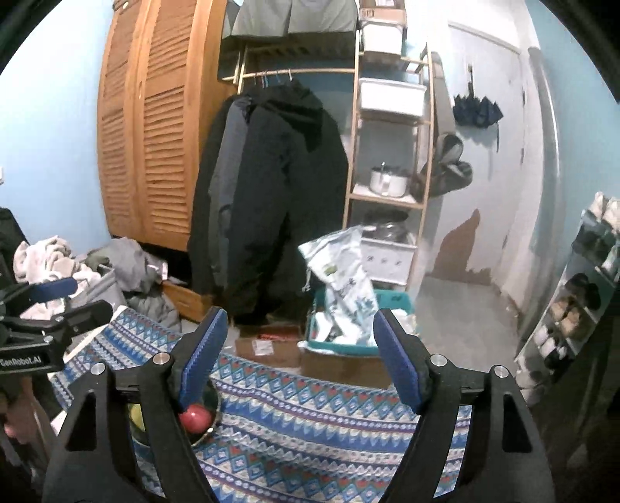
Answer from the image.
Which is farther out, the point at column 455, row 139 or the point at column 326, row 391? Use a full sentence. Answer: Given the point at column 455, row 139 and the point at column 326, row 391, the farther one from the lens is the point at column 455, row 139.
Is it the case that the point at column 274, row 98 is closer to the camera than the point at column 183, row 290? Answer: Yep.
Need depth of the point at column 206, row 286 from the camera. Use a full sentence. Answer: In camera coordinates, the point at column 206, row 286 has a depth of 815 millimetres.
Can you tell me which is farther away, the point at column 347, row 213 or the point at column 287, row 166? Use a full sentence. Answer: Between the point at column 347, row 213 and the point at column 287, row 166, the more distant from the lens is the point at column 347, row 213.
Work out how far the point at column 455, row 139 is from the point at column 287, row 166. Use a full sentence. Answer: Measured in 3D, the distance from the point at column 455, row 139 to the point at column 287, row 166 is 636 millimetres.
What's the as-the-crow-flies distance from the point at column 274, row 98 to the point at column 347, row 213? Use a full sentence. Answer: The vector from the point at column 274, row 98 to the point at column 347, row 213 has a length of 461 millimetres.
